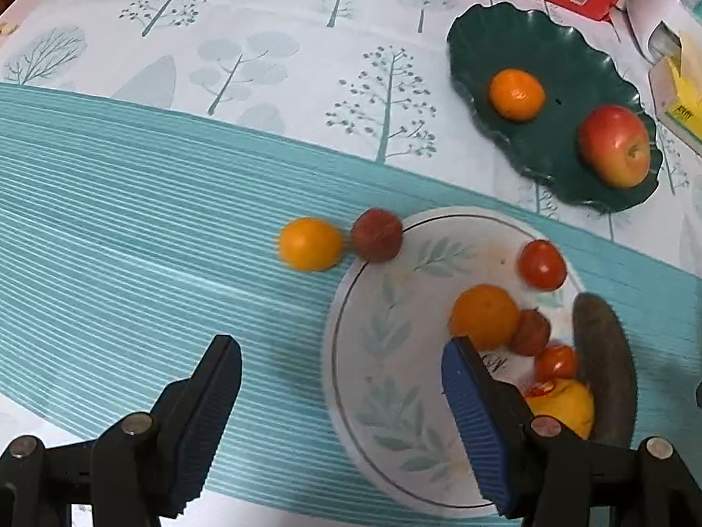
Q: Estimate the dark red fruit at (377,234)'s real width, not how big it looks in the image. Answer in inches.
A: 1.2 in
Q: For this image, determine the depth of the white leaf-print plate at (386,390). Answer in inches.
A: 9.0 in
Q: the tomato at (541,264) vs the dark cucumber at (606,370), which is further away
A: The tomato
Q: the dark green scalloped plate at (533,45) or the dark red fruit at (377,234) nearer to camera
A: The dark red fruit
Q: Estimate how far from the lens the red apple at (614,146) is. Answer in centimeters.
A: 25.8 cm
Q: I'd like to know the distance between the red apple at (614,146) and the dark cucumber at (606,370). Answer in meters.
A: 0.168 m
